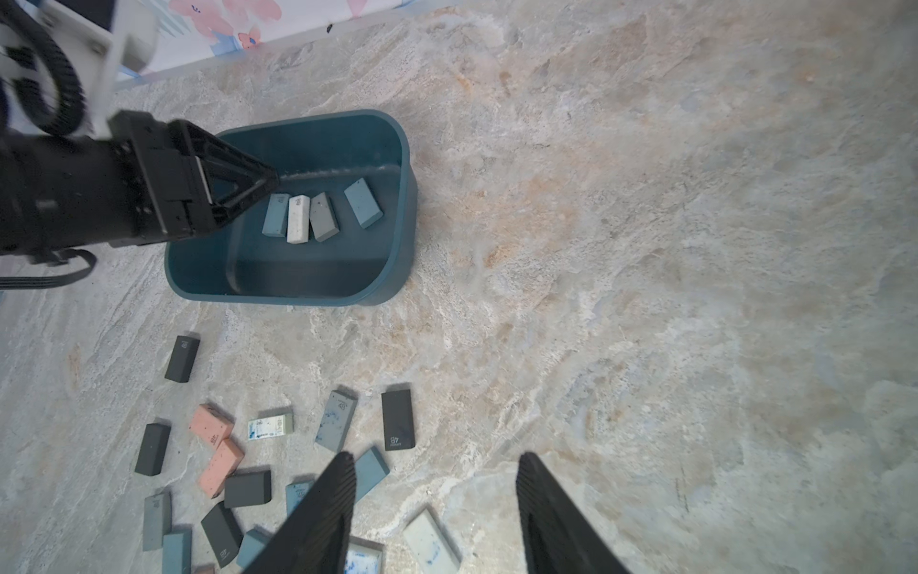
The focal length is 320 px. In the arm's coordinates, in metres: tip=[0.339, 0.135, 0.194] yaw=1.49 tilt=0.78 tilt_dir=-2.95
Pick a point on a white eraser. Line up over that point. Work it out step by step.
White eraser: pixel (298, 219)
Where the gripper would land: (497, 416)
Error right in the image: about -0.195 m
Error up in the image: about 0.176 m
Image right, in the arm's axes = (cos(yaw), sin(yaw)) = (cos(1.49), sin(1.49)) = (0.081, 0.997)
Image up, in the arm's axes = (-sin(yaw), cos(yaw)) = (-0.997, 0.081)
Move = error right * image right + error up * image up = -0.195 * (0.081, 0.997) + 0.176 * (-0.997, 0.081) = (-0.191, -0.180) m
New position = tip + move = (0.339, 0.135) + (-0.191, -0.180) = (0.148, -0.045) m
Length of the move = sqrt((-0.191)^2 + (-0.180)^2) = 0.262 m
Lined up before moving (within 0.02 m)? 0.262 >= 0.02, so no
